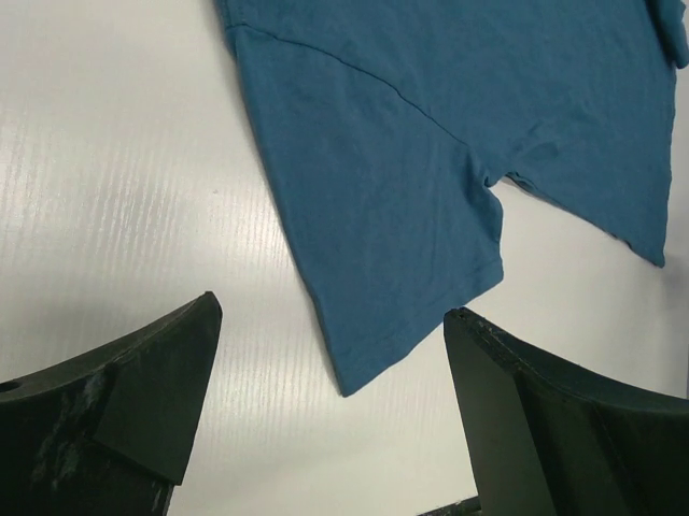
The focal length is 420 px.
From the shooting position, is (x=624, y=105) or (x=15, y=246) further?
(x=624, y=105)

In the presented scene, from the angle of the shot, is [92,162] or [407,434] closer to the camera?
[92,162]

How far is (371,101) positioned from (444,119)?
0.222 ft

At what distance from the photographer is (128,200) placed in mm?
182

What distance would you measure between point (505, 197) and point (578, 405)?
0.313 meters

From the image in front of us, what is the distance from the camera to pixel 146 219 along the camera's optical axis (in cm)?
18.7

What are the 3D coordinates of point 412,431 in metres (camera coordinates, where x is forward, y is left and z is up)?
(0.289, -0.045, -0.116)

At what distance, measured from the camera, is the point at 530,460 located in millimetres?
81

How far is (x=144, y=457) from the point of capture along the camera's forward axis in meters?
0.097

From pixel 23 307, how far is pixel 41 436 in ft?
0.405

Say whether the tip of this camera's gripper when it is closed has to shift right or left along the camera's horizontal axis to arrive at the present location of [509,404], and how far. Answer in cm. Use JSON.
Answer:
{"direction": "right", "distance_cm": 4.1}

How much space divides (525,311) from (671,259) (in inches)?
15.20

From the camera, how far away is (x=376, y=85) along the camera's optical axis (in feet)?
0.864

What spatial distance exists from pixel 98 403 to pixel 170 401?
0.034 meters

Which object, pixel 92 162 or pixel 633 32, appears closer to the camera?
pixel 92 162

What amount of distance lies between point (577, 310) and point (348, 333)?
298 mm

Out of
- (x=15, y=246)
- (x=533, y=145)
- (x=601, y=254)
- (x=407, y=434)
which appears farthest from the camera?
(x=601, y=254)

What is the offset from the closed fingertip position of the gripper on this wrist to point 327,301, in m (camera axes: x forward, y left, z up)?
(0.093, 0.005, -0.003)

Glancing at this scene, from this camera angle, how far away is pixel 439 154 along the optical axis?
11.76 inches

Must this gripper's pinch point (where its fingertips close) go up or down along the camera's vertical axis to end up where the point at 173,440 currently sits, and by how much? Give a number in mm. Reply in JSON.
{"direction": "down", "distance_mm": 29}

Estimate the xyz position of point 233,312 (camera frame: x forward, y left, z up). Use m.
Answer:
(0.211, 0.057, -0.025)

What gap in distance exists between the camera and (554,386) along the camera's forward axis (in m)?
0.076

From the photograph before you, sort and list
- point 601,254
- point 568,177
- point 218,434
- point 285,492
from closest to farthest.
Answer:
point 218,434
point 285,492
point 568,177
point 601,254

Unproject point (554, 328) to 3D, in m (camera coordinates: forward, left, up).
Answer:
(0.403, -0.200, -0.063)

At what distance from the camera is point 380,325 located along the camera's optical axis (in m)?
0.266

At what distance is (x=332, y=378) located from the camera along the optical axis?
248 millimetres

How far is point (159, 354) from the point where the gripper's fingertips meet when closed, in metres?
0.060
